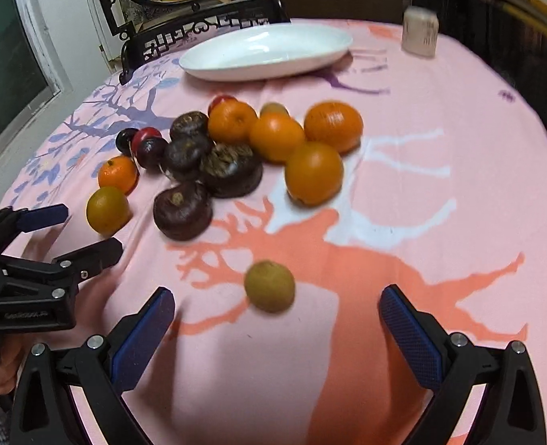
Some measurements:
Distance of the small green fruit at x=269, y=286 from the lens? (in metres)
About 0.109 metres from the camera.
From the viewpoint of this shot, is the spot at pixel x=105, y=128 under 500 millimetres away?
yes
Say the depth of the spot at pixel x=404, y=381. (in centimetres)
8.7 centimetres, roughly.
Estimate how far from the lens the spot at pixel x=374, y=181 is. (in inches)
That's 6.2 inches.
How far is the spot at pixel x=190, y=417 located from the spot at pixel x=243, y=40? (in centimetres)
About 50.4 centimetres.
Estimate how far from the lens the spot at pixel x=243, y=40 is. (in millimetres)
It's roughly 359 millimetres from the lens.
